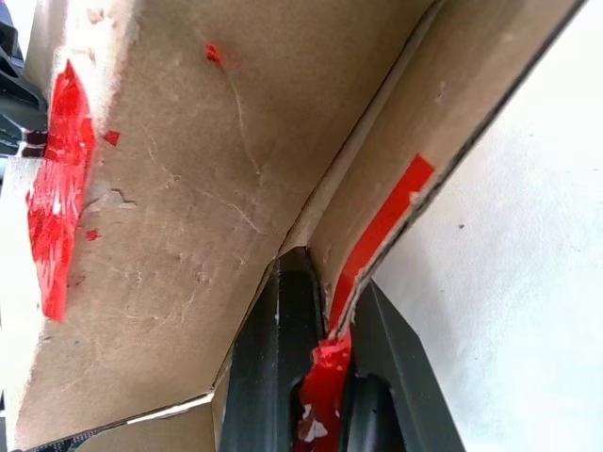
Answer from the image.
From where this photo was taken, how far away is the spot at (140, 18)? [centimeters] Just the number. 5
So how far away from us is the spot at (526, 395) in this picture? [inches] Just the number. 3
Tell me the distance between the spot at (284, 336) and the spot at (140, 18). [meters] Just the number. 0.05
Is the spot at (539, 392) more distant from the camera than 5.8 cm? Yes
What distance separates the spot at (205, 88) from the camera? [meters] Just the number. 0.06
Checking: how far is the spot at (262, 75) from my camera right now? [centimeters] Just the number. 6
